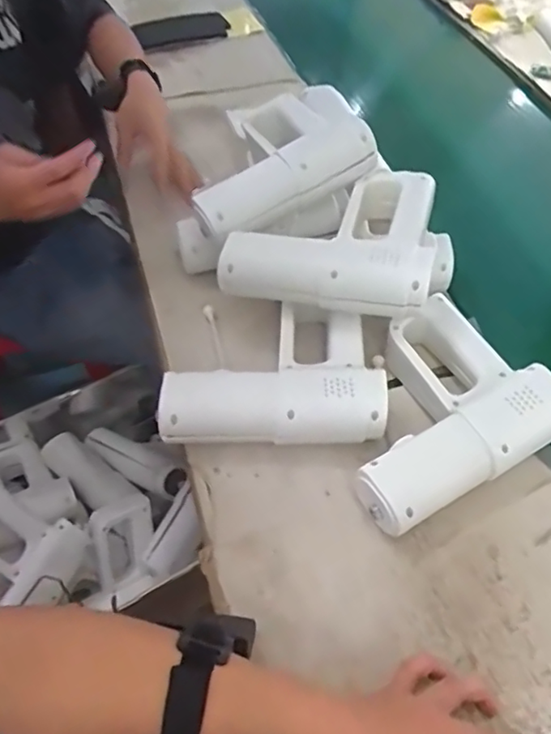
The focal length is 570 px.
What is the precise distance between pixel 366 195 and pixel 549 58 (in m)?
0.737

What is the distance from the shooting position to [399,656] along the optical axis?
0.436 m

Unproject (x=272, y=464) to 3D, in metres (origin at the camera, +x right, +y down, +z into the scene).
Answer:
(-0.003, 0.095, 0.550)

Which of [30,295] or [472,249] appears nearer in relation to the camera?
[30,295]

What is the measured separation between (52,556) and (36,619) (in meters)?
0.499

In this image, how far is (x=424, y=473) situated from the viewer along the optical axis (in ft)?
1.606

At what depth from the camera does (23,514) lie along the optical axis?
799 millimetres

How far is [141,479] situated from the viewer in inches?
37.10

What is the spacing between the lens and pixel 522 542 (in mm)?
492

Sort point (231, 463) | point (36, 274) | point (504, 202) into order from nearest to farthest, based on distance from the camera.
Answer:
1. point (231, 463)
2. point (36, 274)
3. point (504, 202)

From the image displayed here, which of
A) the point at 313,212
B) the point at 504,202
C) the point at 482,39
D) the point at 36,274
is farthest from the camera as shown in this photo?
the point at 504,202

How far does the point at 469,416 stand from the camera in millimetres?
513

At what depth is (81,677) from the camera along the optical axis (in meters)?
0.345

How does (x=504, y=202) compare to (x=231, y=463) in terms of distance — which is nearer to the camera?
(x=231, y=463)

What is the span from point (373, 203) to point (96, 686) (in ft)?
1.737

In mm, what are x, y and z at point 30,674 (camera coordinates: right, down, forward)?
(-145, 182, 336)

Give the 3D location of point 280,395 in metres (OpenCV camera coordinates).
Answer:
(0.005, 0.026, 0.520)

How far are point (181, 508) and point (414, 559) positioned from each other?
459mm

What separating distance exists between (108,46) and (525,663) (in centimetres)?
107.5

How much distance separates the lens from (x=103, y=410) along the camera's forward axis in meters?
1.096

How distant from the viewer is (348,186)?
651 millimetres

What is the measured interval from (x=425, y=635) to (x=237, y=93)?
2.967ft
